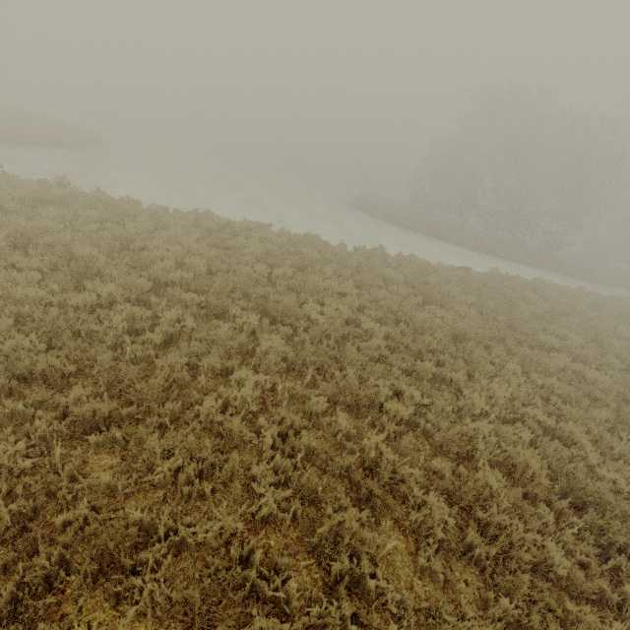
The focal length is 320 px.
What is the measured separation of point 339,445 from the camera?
197 inches

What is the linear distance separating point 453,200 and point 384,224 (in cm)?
1678

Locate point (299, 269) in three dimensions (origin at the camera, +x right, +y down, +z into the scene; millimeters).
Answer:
(-566, -1698, 11688)

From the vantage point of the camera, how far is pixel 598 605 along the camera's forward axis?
394cm

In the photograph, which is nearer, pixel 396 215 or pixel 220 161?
pixel 396 215

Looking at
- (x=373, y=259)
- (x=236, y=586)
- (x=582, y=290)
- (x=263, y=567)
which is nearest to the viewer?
(x=236, y=586)

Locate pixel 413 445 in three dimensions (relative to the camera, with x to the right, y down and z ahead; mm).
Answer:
(1687, 2224, 5371)

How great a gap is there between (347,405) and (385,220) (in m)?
30.0

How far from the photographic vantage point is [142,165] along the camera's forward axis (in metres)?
25.3

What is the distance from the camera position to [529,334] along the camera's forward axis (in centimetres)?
1112

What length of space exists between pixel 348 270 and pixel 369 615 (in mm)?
10597

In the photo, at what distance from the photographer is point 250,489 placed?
3834 millimetres

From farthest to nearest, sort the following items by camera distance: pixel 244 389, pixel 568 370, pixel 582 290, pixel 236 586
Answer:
pixel 582 290 → pixel 568 370 → pixel 244 389 → pixel 236 586

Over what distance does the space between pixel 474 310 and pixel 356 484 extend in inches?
392

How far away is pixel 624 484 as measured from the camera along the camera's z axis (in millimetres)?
5344

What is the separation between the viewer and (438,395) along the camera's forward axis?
6.58 meters

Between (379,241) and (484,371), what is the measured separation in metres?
16.7

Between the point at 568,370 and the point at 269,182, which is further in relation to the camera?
the point at 269,182

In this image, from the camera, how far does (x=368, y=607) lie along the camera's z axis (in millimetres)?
3324

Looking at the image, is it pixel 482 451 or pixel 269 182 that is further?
pixel 269 182

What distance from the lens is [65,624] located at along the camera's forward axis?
8.58ft

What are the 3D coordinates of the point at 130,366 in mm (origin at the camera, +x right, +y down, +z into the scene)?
(-2959, 829, 5051)
